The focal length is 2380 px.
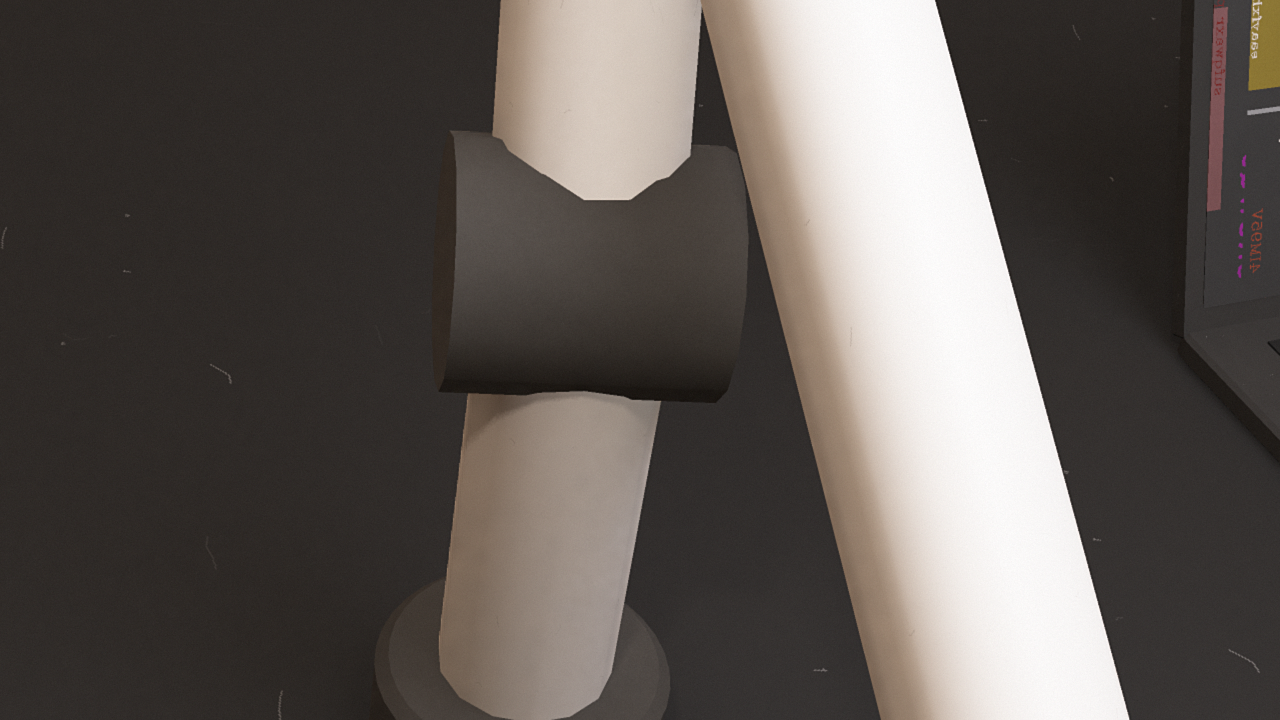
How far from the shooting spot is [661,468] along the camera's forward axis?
34.02 inches

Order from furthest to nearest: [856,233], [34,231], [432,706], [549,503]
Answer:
[34,231]
[432,706]
[549,503]
[856,233]

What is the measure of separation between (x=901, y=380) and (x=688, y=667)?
11.19 inches

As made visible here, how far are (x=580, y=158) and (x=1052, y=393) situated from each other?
375 millimetres

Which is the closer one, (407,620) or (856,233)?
(856,233)

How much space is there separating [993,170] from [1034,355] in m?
0.135

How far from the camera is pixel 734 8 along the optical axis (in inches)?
21.60

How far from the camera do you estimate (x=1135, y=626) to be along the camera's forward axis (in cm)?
83.2

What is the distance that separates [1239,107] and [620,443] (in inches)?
15.63

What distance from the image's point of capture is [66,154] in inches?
38.17

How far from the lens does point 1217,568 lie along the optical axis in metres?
0.863

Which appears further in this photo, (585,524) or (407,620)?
(407,620)

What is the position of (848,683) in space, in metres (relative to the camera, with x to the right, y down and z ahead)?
(0.069, 0.107, 0.790)

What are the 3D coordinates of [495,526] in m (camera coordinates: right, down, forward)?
(-0.040, 0.047, 0.668)

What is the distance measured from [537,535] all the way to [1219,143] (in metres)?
0.400

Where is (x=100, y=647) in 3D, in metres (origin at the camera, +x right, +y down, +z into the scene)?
(-0.171, 0.091, 0.757)

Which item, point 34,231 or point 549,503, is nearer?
point 549,503

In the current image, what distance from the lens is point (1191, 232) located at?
94.5 centimetres

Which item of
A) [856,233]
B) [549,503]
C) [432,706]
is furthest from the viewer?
[432,706]

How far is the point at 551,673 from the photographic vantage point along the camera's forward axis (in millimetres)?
698

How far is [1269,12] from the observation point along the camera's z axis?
3.066 ft

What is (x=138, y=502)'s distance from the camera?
812 mm

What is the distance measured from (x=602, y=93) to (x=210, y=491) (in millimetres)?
281
